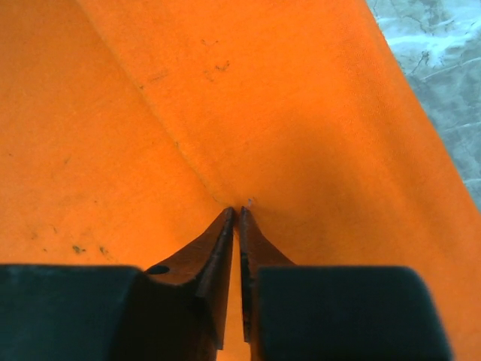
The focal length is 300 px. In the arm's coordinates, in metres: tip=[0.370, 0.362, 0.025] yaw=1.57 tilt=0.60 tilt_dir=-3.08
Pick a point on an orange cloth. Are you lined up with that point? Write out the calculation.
Orange cloth: at (152, 114)
Going straight down, the gripper lands at: (236, 212)
Error right in the picture: about -0.040 m
Error up in the picture: about 0.050 m
Picture right, in the arm's axes = (cos(yaw), sin(yaw)) = (cos(1.57), sin(1.57)) = (0.001, 1.000)
Picture up, in the arm's axes = (-sin(yaw), cos(yaw)) = (-1.000, 0.001)
Move = error right * picture right + error up * picture up = -0.040 * (0.001, 1.000) + 0.050 * (-1.000, 0.001) = (-0.050, -0.040) m
Target = tip + move = (0.370, 0.362) + (-0.050, -0.040) = (0.320, 0.322) m
Distance to move = sqrt((-0.050)^2 + (-0.040)^2) = 0.064 m
Lined up (within 0.02 m)? 0.064 >= 0.02, so no
